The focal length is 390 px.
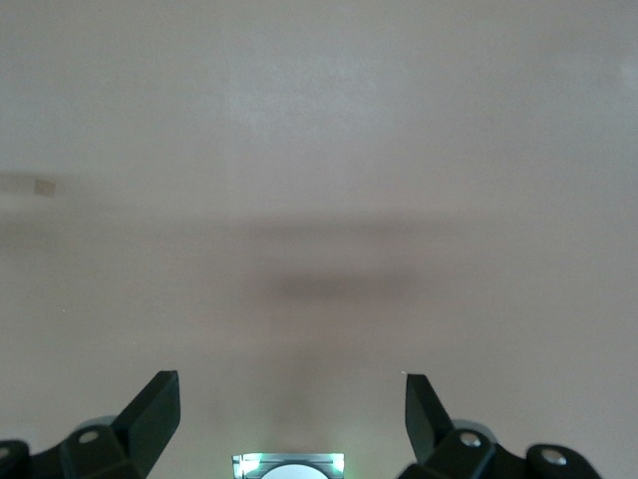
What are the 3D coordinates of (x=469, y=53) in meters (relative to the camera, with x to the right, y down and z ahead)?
(0.202, -0.257, 0.523)

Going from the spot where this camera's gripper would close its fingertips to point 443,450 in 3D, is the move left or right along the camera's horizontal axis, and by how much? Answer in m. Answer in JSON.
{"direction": "right", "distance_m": 0.044}

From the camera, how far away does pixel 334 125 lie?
0.545 m

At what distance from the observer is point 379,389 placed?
2.120ft

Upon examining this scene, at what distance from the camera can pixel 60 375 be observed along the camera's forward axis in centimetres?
63.9

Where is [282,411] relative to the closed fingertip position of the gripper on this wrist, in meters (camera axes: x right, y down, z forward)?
(-0.056, 0.231, 0.492)

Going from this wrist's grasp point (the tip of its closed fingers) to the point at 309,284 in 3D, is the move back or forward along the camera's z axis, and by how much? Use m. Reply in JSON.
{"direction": "forward", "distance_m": 0.438}

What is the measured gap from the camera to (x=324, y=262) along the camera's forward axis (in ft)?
1.947

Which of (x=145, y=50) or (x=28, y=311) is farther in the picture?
(x=28, y=311)

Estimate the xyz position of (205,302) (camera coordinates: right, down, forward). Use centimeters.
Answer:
(-18.3, 9.8, 60.9)

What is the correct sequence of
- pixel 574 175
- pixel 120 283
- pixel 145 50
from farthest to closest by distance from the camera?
1. pixel 120 283
2. pixel 574 175
3. pixel 145 50

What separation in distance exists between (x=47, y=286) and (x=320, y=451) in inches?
20.82

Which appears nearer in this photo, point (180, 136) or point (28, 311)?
point (180, 136)

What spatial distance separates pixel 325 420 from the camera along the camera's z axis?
661 millimetres

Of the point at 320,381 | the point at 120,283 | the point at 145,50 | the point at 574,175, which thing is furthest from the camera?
the point at 320,381

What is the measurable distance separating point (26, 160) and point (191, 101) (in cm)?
26.1

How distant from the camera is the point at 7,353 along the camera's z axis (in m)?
0.628

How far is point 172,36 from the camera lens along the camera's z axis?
1.698ft

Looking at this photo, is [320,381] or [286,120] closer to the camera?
[286,120]

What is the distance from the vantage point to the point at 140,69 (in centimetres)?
52.7

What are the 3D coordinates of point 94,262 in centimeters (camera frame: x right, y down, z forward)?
(-35.2, 3.4, 59.3)

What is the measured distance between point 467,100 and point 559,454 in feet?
1.735

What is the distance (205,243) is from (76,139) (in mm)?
235

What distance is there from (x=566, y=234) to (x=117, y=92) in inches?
27.17

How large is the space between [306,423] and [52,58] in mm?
675

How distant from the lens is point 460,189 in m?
0.568

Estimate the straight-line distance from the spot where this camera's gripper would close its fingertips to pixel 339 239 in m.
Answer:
0.427
